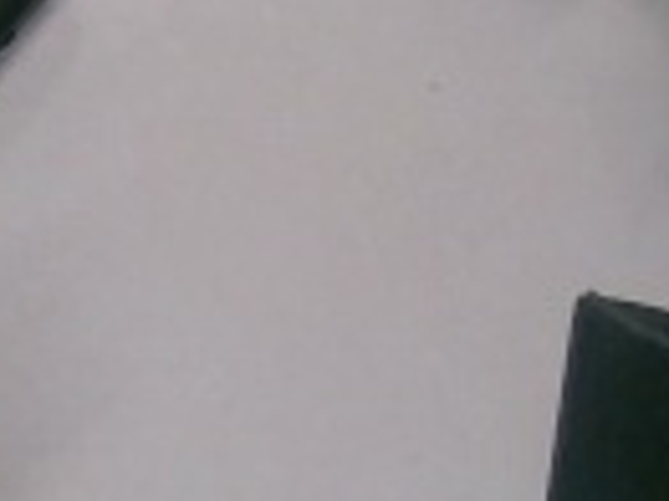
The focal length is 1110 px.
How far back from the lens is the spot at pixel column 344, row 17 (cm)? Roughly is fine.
Roughly 26 centimeters
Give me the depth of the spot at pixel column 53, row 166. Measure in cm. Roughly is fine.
Roughly 19 centimeters
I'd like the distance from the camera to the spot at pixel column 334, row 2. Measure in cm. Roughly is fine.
Roughly 26 centimeters
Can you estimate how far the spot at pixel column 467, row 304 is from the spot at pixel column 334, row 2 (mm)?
Roughly 76 millimeters
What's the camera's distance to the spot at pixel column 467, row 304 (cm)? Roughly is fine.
Roughly 23 centimeters
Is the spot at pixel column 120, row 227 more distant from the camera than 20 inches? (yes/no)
No
